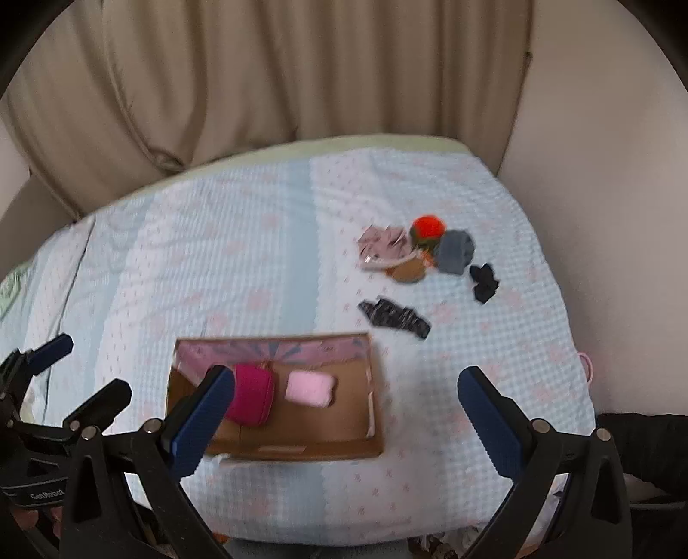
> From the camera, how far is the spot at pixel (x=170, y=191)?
Approx. 715 mm.
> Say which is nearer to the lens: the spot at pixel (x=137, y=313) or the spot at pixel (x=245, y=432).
The spot at pixel (x=245, y=432).
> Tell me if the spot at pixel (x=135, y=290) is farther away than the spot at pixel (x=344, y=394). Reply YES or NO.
YES.
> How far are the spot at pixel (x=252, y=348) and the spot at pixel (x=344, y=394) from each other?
Approx. 160 mm.
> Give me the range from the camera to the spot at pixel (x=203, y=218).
Approx. 627 mm.
